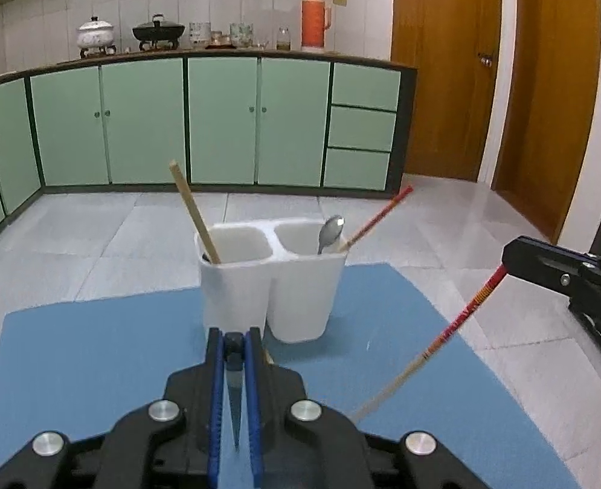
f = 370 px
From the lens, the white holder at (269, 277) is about 0.35 m away.
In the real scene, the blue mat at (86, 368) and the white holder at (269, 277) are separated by 0.22 m, point to point.
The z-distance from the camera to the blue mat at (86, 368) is 0.34 m.
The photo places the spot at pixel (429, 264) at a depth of 1.59 m.
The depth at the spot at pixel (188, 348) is 0.39 m.
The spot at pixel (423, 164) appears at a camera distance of 2.63 m.
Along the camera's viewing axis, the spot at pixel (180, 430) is 0.07 m out.
